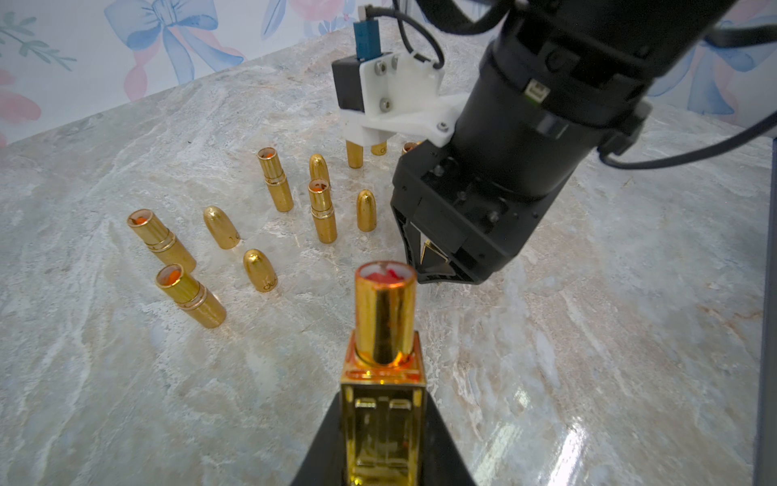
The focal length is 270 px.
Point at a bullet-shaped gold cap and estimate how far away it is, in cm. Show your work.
Position in the image: (365, 199)
Edges: (365, 189), (367, 231)
Apparent span = √((367 − 365)² + (231 − 189)²) = 42 px
Physical span ≈ 4.0 cm
Distance = focal length × physical span / apparent span = 270 × 4.0 / 42 = 25.7 cm
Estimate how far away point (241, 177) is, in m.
0.308
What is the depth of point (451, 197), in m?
0.126
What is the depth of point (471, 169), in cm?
13.4
